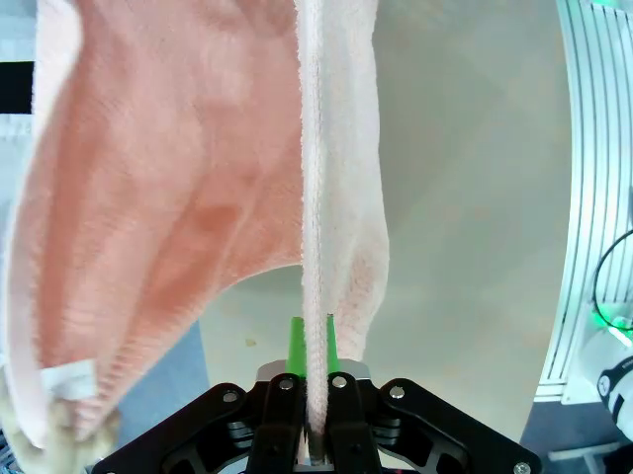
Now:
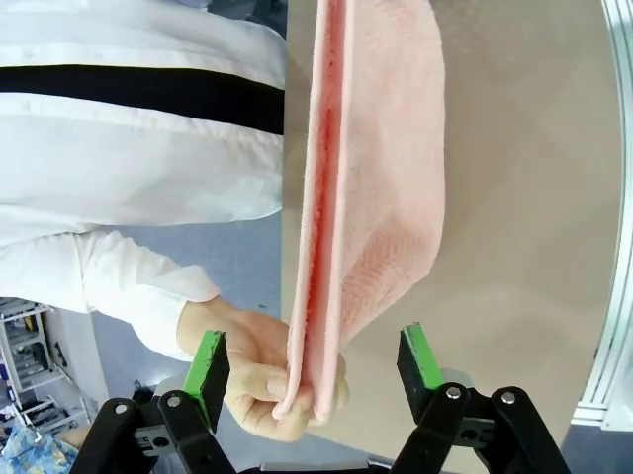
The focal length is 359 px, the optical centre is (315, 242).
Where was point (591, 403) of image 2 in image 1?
[549, 379]
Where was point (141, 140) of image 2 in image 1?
[14, 155]
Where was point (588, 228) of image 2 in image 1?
[537, 206]
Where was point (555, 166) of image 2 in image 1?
[496, 140]
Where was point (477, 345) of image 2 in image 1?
[420, 341]
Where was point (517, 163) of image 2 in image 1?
[452, 139]
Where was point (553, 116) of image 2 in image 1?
[492, 83]
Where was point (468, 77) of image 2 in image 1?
[391, 44]
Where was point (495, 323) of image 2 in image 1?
[438, 317]
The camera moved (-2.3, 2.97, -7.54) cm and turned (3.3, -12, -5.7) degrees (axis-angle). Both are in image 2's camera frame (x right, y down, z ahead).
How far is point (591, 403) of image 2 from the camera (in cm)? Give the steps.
Match in image 1: (549, 379)
Lens distortion: too large to triangulate
Depth by eye ≈ 55.5 cm
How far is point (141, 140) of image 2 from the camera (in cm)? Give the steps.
Match in image 1: (14, 155)
Lens distortion: too large to triangulate
Depth by eye ≈ 43.6 cm
